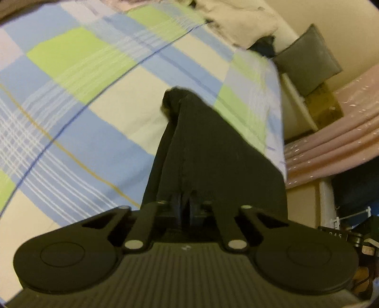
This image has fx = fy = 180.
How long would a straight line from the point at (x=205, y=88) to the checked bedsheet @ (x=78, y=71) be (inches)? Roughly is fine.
10
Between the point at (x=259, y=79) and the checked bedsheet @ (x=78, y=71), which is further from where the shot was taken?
point at (x=259, y=79)
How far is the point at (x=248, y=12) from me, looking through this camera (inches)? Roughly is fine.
24
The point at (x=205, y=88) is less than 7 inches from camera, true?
no
